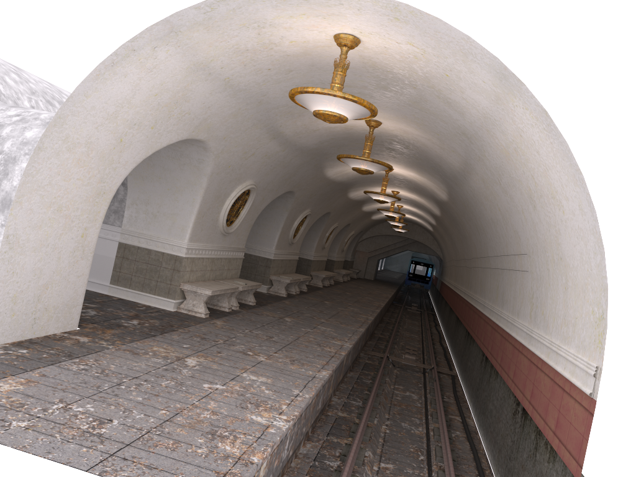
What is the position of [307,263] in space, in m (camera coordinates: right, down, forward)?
(-0.40, 0.98, 21.54)

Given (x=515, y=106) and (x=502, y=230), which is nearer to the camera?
(x=515, y=106)

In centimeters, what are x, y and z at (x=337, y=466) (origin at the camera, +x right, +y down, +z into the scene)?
(25, 292, 706)

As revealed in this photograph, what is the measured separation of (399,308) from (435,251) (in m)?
4.34

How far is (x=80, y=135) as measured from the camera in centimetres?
590

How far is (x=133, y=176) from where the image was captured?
9.76m

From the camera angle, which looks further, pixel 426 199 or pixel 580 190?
pixel 426 199

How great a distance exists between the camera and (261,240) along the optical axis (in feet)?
51.5

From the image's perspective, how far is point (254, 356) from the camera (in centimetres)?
760

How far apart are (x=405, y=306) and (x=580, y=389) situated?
91.5 ft

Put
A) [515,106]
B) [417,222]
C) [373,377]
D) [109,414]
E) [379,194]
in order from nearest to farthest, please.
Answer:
[109,414]
[515,106]
[373,377]
[379,194]
[417,222]

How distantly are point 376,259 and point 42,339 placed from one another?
30.6m

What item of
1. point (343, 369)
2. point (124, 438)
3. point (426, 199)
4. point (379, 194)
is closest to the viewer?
point (124, 438)

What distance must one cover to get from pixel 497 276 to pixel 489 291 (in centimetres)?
103

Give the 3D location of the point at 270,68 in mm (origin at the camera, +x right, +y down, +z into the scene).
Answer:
(-605, -2171, 7014)

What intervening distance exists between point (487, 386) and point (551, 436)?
4.98 meters

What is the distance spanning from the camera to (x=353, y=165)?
9.54 m

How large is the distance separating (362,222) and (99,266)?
63.7 feet

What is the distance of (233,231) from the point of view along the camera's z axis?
11511 millimetres

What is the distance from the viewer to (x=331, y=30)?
5956 mm

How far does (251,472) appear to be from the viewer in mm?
4017

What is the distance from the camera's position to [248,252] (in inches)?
620
